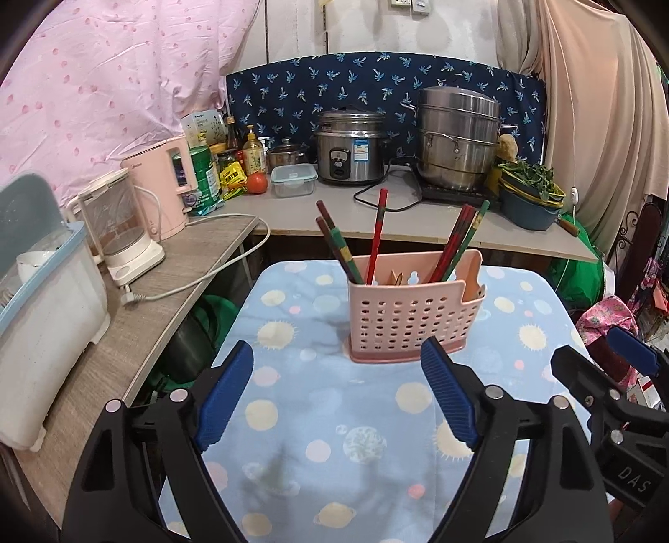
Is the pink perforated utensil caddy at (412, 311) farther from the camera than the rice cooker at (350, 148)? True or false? False
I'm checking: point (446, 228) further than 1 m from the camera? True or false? False
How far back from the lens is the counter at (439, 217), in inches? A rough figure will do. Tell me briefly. The counter at (439, 217) sits 26 in from the camera.
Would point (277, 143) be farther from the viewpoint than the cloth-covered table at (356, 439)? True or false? True
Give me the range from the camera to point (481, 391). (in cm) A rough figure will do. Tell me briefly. In this image, the depth of point (481, 391) is roughly 7 cm.
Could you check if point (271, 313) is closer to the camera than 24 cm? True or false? False
